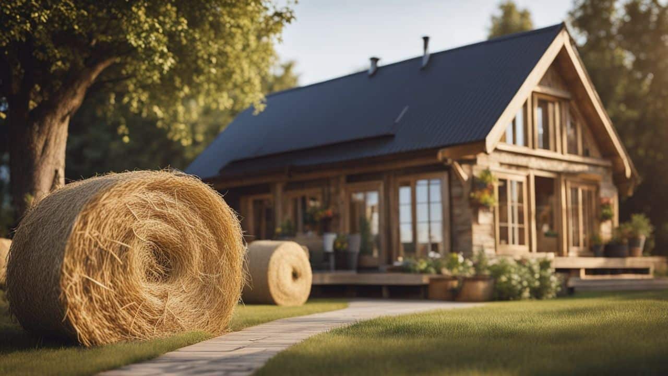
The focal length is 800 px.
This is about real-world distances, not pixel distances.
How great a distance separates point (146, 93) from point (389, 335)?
476 inches

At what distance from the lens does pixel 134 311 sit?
7496mm

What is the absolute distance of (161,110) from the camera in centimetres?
1914

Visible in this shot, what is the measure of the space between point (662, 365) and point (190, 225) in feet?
15.5

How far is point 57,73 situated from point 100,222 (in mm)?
8976

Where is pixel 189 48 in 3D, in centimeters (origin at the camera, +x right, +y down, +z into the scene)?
(-291, -281, 1611)

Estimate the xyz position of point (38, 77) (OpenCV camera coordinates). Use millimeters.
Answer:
(-5451, -2049, 14789)

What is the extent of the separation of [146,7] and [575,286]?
33.5 feet

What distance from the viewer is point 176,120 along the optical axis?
70.7ft

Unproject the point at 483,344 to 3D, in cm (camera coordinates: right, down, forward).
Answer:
(121, 127, 647)

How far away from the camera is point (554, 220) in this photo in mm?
18938

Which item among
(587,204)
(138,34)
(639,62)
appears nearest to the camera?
(138,34)

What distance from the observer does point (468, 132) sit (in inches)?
623

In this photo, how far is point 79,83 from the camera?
48.4 feet

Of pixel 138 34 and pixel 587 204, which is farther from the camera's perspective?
pixel 587 204

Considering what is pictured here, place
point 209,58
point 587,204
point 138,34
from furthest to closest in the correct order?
point 587,204 → point 209,58 → point 138,34

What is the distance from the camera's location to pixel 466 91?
1784 cm

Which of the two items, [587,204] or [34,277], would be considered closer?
[34,277]

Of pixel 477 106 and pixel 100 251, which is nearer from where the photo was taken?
pixel 100 251

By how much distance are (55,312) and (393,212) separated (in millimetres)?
11175

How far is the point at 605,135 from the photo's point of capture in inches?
783

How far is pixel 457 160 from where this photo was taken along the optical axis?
1639 cm

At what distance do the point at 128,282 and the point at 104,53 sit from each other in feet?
28.9
